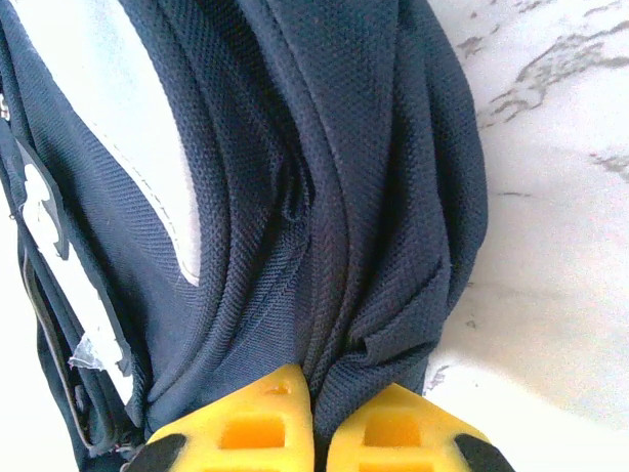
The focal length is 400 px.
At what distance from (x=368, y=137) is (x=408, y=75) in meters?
0.013

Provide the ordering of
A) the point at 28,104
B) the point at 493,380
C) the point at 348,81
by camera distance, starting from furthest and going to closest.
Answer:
the point at 28,104, the point at 493,380, the point at 348,81

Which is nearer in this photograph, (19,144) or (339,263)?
(339,263)

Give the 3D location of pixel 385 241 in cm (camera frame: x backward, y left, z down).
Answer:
(-7.1, -1.3, 0.1)

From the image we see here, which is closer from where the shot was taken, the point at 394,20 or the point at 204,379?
the point at 394,20

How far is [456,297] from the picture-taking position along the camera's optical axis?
0.278 feet

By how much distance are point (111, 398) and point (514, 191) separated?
0.633 feet

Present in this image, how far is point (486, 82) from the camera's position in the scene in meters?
0.075

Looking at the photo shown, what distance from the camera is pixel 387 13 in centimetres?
6.3

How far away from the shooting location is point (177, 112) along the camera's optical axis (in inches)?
2.87

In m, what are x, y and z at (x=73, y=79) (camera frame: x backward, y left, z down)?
(-0.092, 0.056, -0.036)

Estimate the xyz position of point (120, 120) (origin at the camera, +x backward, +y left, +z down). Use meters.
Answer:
(-0.087, 0.042, -0.025)

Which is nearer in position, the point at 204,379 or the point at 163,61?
the point at 163,61

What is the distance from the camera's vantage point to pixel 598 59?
61 millimetres

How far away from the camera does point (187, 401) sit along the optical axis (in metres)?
0.132

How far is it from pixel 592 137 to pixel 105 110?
9.6 centimetres

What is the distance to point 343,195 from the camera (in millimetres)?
67

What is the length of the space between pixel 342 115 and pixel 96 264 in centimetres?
12.0

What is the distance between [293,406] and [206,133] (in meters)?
0.052

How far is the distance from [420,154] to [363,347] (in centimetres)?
3.6

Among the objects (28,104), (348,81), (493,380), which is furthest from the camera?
(28,104)

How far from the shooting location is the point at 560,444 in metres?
0.080

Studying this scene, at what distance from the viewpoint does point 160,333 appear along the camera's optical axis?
13.6 centimetres
